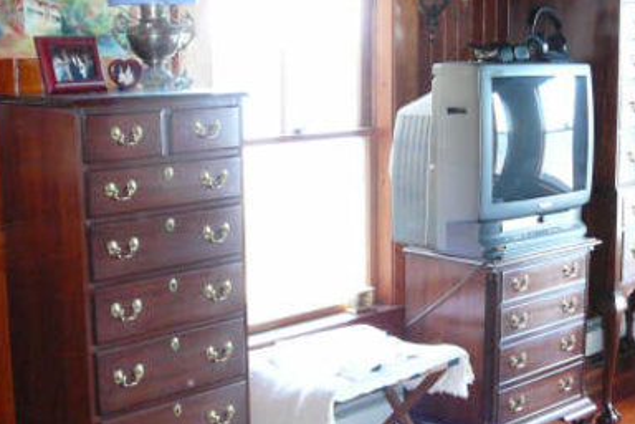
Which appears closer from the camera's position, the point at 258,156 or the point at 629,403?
the point at 258,156

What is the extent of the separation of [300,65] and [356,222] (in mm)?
695

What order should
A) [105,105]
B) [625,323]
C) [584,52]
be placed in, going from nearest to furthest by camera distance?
1. [105,105]
2. [584,52]
3. [625,323]

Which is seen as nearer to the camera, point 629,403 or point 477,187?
point 477,187

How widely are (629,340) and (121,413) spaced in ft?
10.9

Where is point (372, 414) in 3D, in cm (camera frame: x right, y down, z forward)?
(22, 81, 423)

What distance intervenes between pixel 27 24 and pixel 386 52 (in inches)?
60.6

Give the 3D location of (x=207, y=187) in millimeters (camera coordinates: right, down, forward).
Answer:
(-319, -69, 3093)

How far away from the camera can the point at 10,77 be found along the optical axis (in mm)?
3171

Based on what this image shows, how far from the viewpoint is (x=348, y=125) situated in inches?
165

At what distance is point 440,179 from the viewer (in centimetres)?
384

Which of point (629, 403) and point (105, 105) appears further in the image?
point (629, 403)

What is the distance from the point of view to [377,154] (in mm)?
4284

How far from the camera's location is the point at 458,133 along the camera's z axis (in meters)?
3.77

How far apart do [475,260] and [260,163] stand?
861 mm

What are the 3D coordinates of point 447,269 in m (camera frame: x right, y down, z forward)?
(0.49, 0.21, 3.95)

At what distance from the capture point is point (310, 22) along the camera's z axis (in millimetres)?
3990

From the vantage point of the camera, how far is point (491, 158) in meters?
3.75

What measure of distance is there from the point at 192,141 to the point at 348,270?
4.57 feet

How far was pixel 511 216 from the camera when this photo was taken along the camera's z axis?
386 cm

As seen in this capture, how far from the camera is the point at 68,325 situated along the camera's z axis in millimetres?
2931

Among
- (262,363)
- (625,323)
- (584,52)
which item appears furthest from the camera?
(625,323)

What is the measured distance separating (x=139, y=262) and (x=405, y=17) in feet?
5.83
